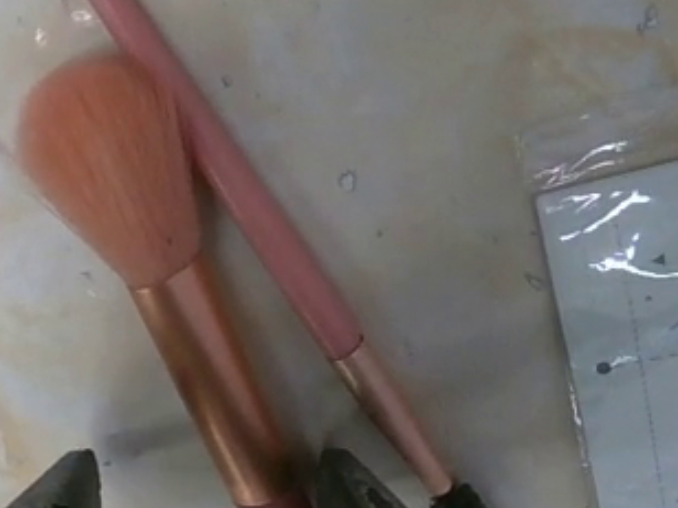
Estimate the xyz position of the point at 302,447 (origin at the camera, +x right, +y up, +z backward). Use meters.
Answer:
(-0.006, -0.030, -0.146)

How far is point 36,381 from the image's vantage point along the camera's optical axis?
14.3cm

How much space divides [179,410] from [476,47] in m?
0.069

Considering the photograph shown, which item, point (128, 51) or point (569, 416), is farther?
point (569, 416)

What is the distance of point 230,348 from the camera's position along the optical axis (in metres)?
0.132

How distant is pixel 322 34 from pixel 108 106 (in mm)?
27

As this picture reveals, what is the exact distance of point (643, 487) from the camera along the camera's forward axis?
0.146m

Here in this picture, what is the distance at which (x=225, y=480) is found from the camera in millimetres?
142

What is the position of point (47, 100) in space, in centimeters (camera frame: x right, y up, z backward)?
(-3.7, 1.9, -11.8)

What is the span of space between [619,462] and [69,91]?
0.094 m

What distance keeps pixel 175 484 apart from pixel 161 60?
0.071 meters

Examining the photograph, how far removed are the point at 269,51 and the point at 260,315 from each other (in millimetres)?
37

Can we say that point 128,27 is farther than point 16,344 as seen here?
No

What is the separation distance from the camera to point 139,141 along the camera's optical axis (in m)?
0.118

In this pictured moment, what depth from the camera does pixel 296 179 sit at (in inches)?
4.94

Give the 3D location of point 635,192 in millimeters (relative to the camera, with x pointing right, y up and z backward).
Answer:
(36, 7, -124)

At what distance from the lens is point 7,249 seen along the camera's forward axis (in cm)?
13.2

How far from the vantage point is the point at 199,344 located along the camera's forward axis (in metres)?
0.130

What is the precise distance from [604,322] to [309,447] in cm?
4.7

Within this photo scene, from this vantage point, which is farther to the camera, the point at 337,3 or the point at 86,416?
the point at 86,416

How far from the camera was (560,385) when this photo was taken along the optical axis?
0.139 metres
